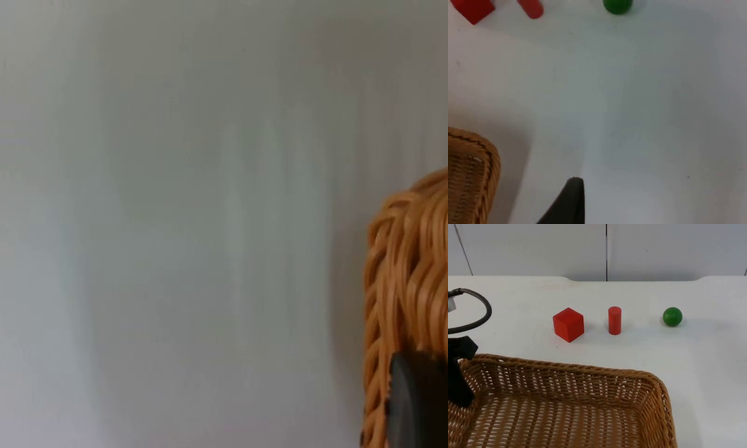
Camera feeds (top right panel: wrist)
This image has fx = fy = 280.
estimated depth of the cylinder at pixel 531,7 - 0.436 meters
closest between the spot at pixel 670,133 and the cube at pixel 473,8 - The spot at pixel 670,133
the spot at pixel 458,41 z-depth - 0.477 meters
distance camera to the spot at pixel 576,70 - 0.429 meters
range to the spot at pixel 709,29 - 0.409 meters
